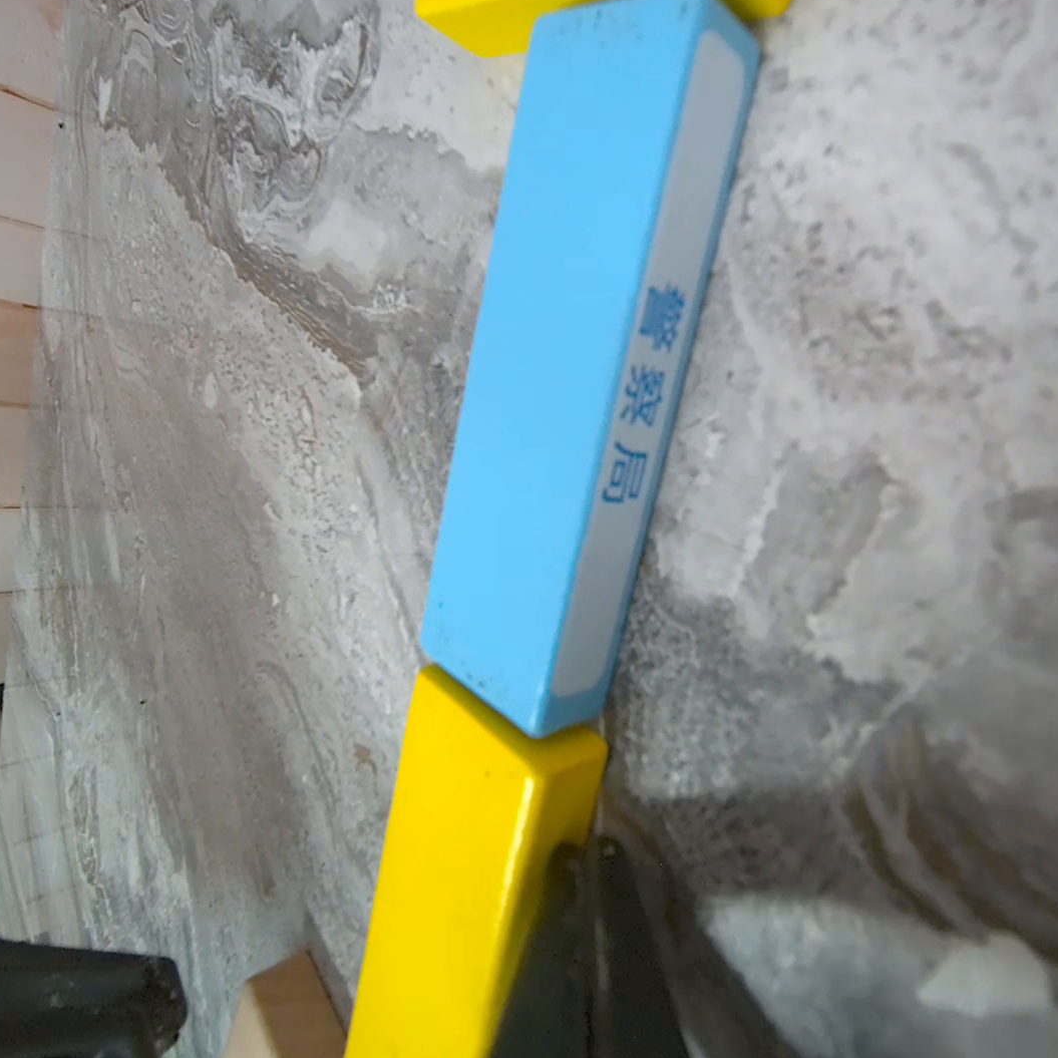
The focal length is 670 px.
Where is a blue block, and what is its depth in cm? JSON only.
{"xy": [640, 77], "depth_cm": 7.8}
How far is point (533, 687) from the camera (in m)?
0.09
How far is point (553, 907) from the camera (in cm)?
7.9
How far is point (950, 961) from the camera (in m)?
0.07
